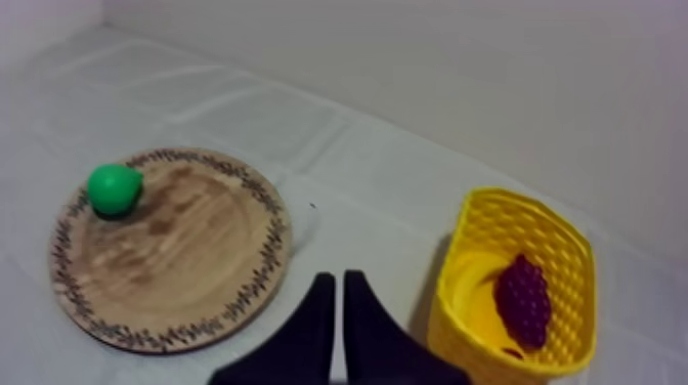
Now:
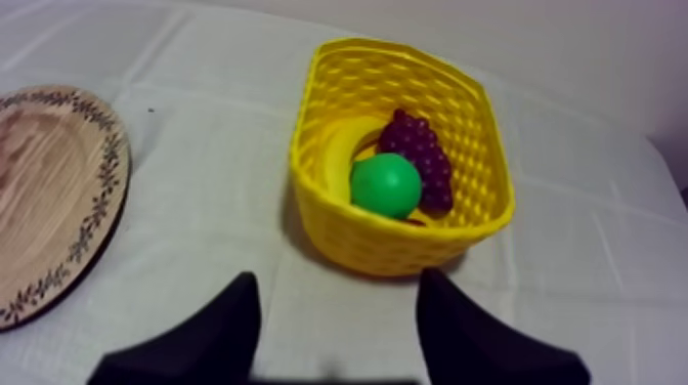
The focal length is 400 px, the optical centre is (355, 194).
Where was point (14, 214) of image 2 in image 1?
[175, 260]
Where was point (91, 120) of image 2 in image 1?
[258, 199]
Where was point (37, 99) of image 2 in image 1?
[207, 163]
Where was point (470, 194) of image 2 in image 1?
[562, 336]
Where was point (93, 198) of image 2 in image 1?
[253, 270]
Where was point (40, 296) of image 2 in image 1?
[191, 337]
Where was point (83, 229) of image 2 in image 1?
[241, 294]
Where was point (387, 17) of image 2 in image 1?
[522, 159]
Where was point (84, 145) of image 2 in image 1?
[250, 220]
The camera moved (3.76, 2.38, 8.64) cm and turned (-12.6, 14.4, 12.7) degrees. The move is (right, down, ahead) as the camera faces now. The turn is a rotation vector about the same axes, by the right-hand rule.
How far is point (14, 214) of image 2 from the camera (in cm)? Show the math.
Same point in image 1: (175, 260)
Lens distortion: too large to triangulate
Depth by eye ≈ 28.1 cm
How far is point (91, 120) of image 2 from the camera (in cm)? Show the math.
Same point in image 1: (258, 199)
Lens distortion: too large to triangulate
Depth by eye ≈ 35.8 cm
